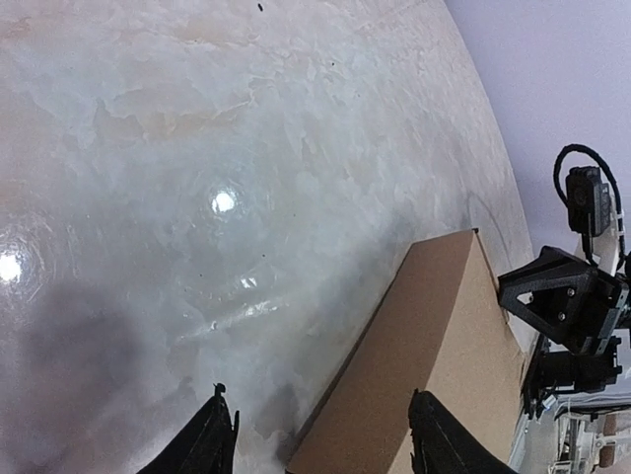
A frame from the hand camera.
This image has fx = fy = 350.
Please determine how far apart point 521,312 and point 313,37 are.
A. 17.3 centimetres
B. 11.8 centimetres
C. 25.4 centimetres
C

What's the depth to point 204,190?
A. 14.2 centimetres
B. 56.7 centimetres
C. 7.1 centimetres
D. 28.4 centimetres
A

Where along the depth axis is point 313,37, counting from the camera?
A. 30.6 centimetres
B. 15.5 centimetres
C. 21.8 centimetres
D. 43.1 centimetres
C

